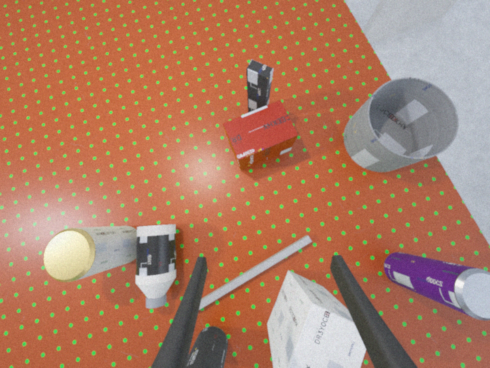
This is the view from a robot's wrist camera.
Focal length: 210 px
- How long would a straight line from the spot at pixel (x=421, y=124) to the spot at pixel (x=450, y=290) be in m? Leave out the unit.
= 0.276
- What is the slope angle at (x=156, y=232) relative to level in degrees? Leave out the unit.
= 25
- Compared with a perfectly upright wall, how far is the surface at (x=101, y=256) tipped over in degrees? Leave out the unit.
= 0
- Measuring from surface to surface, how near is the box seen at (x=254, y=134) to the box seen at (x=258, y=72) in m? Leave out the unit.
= 0.012
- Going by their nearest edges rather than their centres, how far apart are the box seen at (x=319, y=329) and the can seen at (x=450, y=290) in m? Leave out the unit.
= 0.106
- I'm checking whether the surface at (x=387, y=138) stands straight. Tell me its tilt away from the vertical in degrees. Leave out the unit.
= 90
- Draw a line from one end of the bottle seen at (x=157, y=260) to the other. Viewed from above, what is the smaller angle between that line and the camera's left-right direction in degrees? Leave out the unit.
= 86
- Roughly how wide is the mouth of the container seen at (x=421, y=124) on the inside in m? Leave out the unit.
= 0.127
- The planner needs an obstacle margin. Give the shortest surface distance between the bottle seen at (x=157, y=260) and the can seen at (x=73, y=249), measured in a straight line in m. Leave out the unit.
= 0.008
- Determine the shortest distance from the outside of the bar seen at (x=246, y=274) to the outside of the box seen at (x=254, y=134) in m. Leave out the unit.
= 0.155
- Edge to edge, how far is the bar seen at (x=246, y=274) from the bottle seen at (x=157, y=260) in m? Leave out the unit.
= 0.036
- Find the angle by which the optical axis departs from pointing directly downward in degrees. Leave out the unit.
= 10
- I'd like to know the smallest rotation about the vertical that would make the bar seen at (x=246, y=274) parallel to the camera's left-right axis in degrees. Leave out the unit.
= 30
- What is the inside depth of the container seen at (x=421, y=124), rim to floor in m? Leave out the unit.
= 0.085
